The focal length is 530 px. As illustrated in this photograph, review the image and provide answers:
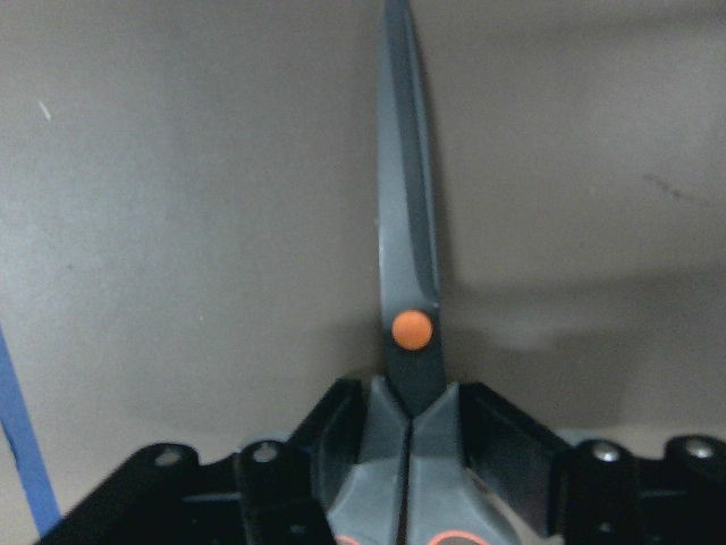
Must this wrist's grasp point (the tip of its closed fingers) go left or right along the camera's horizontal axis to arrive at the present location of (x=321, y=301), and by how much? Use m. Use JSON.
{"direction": "left", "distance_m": 0.025}

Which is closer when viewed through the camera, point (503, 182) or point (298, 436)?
point (298, 436)

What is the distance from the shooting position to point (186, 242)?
0.460 ft

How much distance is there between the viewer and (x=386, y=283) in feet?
0.442

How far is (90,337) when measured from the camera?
149mm

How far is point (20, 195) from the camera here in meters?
0.140

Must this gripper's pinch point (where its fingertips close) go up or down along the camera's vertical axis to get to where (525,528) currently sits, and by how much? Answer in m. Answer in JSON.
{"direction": "down", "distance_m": 0.032}

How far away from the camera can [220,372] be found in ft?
0.490

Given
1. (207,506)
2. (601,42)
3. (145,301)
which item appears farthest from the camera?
(145,301)

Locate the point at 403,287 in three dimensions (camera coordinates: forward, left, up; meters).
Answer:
(0.134, -0.008, -0.004)

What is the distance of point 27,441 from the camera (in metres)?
0.160

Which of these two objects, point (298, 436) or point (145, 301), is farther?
point (145, 301)

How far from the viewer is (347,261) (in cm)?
13.9

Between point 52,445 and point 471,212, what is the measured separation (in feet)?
0.463

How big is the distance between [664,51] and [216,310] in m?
0.127

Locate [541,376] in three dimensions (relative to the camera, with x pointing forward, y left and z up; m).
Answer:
(0.144, -0.046, -0.029)

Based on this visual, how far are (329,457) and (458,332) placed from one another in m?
0.049

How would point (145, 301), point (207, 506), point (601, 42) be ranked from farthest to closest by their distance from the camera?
point (145, 301)
point (601, 42)
point (207, 506)

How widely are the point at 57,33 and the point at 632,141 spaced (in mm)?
142

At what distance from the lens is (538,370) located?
14.3 cm

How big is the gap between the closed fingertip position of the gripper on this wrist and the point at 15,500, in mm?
129

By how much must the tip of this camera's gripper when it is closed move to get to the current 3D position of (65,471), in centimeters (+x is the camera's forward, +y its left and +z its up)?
(0.2, 10.6, -2.3)

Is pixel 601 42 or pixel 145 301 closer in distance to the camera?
pixel 601 42

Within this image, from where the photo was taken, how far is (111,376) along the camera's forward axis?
152mm

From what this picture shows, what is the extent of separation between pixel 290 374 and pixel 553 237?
79 millimetres

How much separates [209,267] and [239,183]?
2.4 cm

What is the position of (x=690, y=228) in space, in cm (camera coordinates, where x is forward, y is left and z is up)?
(13.1, -7.9, 1.0)
